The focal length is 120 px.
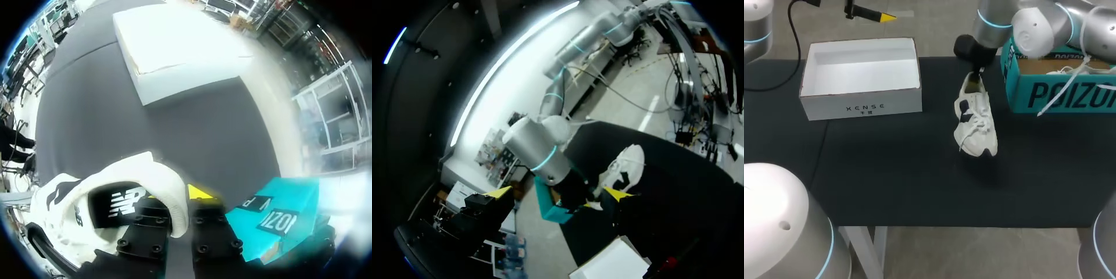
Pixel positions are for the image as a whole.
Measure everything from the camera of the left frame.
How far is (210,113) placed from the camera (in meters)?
0.274

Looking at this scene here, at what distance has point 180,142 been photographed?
0.249 metres

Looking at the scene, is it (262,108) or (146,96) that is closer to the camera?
(146,96)

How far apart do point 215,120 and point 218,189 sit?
15.6cm

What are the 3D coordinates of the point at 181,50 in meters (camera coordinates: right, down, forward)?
(-0.002, -0.162, 0.177)

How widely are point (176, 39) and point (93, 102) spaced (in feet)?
0.777

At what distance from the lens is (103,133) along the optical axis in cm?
22.5

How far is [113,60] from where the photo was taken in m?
0.260

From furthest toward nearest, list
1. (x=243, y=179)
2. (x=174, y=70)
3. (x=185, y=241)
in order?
(x=243, y=179), (x=185, y=241), (x=174, y=70)

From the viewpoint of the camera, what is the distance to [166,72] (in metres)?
0.180

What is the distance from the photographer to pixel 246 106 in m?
0.298

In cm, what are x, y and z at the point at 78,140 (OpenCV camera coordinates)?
(-24.2, -0.2, 21.0)

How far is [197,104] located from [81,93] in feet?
1.024

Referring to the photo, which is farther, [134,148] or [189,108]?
[189,108]

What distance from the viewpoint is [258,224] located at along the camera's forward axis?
0.144 meters

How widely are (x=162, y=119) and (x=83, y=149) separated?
0.196 metres

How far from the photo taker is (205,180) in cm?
24.4
